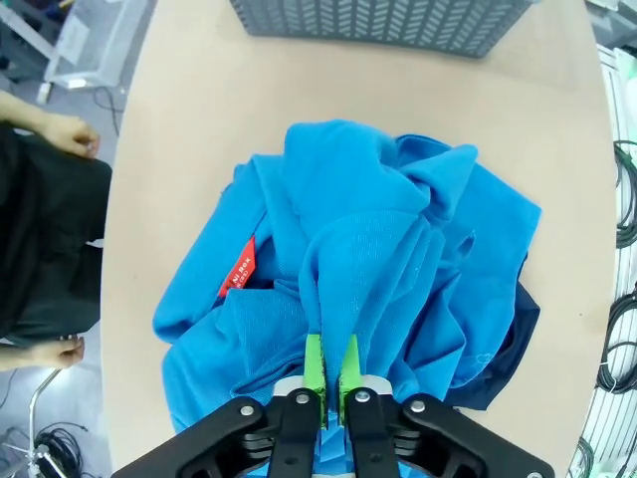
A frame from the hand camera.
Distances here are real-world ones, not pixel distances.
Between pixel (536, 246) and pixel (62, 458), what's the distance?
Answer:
It's about 2001 mm.
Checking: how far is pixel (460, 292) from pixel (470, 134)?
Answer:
Looks like 169 mm.
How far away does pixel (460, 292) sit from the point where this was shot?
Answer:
Roughly 275 mm from the viewpoint.
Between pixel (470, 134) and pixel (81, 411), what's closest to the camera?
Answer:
pixel (470, 134)
